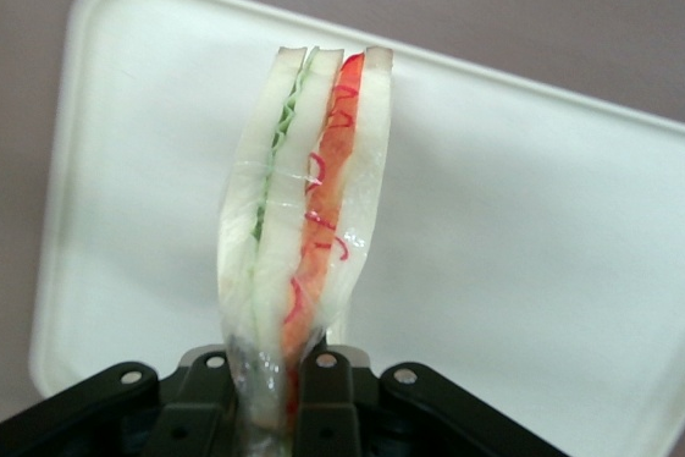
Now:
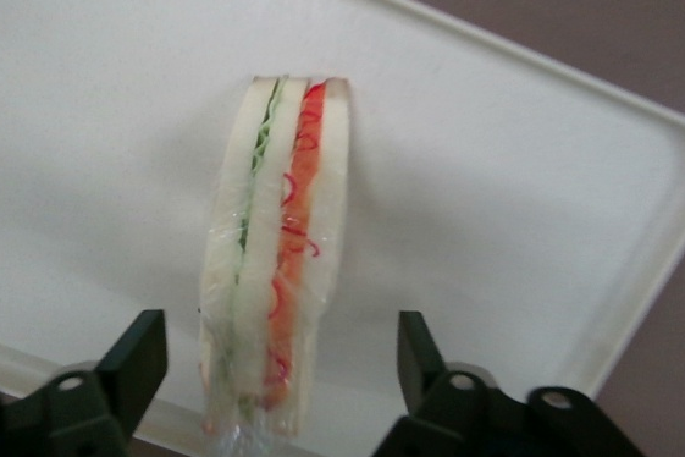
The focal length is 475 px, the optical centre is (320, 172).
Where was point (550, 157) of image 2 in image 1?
[632, 194]
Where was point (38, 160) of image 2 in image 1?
[169, 239]
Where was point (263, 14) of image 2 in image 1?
hidden
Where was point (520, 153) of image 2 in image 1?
[603, 193]
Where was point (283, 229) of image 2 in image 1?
moved
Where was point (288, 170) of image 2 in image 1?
moved
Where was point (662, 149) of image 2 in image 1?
out of view
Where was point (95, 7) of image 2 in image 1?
[210, 105]
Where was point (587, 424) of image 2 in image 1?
on the gripper
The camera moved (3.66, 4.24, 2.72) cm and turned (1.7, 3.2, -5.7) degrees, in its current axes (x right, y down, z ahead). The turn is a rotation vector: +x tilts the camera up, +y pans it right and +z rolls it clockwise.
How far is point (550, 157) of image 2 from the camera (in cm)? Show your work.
Same point in image 1: (632, 194)
Lens distortion: small
Without the rotation = (632, 194) rotated by (-1.7, -3.2, 5.7) degrees = (592, 236)
Disparity in y = 236 − 157 = 79 px
Pixels from centre = 236 − 172 = 64 px
Depth = (focal length × move down − pixels from centre × move ahead) / disparity = (475 × 4.24 − 64 × 2.72) / 79 = (2014 − 174.08) / 79 = 1839.92 / 79 = 23.3 cm
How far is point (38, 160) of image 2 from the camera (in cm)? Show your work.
Same point in image 1: (169, 239)
Lens distortion: small
Without the rotation = (169, 239) rotated by (-1.7, -3.2, 5.7) degrees = (132, 238)
Disparity in x = 132 − 38 = 94 px
Pixels from centre = 132 − 320 = -188 px
Depth = (focal length × move right − pixels from centre × move ahead) / disparity = (475 × 3.66 − (-188) × 2.72) / 94 = (1738.5 − (-511.36)) / 94 = 2249.86 / 94 = 23.9 cm
